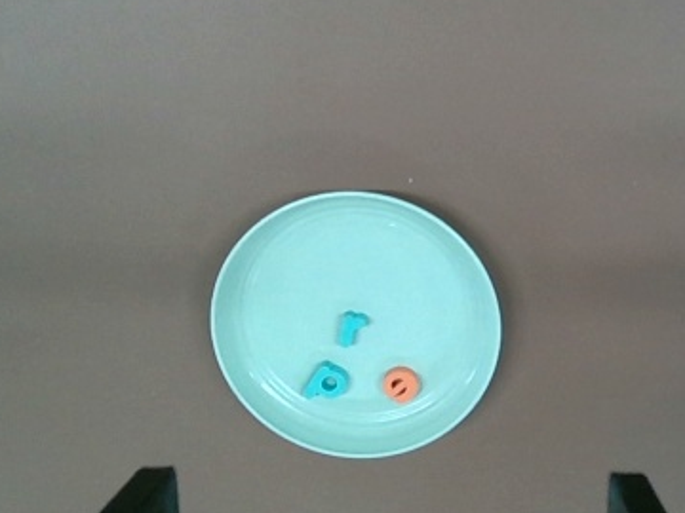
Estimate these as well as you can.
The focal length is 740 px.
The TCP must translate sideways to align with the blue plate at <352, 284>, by 5.2 centimeters to the left.
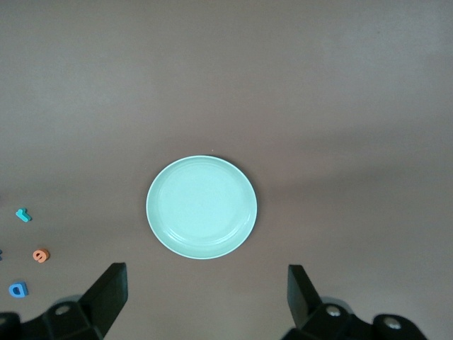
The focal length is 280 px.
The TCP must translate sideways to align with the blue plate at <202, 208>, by 3.4 centimeters to the left.
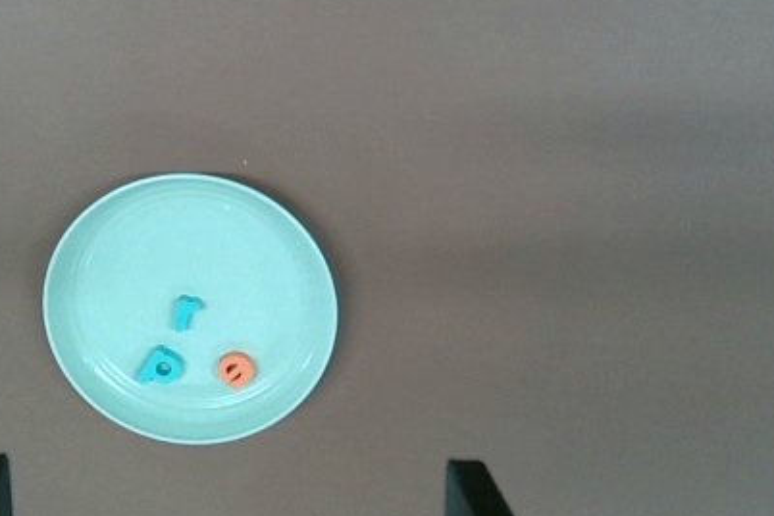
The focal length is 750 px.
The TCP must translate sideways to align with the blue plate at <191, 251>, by 4.9 centimeters to the left.
